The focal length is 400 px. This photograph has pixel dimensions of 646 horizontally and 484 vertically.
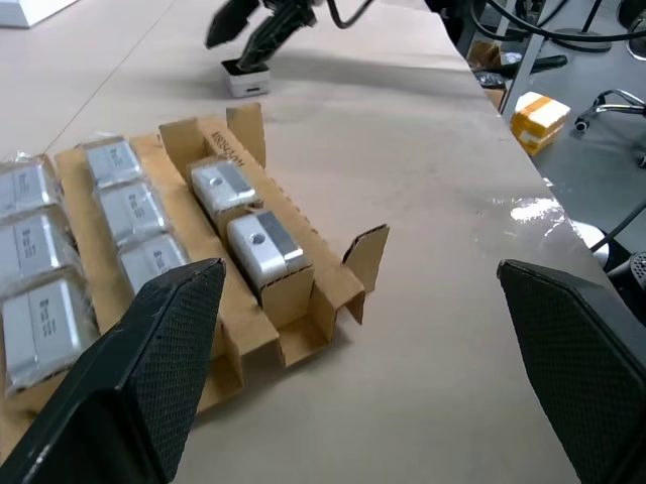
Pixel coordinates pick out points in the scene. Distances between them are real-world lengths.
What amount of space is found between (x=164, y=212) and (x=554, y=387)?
0.173 meters

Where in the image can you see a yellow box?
(539,118)

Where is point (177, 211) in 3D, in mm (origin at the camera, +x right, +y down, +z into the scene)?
(-75, -17, 204)

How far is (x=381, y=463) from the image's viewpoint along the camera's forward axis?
0.156 m

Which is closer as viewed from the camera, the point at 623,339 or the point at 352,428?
the point at 623,339

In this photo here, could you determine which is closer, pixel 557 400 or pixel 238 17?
pixel 557 400

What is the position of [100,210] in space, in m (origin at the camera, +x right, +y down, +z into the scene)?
(-0.108, -0.016, 0.192)

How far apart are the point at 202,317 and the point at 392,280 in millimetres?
152

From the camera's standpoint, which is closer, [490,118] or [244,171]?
[244,171]

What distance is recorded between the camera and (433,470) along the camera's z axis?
154mm

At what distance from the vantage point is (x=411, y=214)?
266mm

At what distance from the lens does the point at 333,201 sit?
10.77 inches

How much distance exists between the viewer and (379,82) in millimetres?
406

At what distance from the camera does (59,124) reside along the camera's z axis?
1.092 ft

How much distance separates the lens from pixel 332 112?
35.9 centimetres

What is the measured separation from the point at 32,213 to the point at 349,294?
0.510 ft

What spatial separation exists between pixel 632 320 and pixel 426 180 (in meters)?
0.236

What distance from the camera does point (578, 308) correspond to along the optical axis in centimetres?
7.0
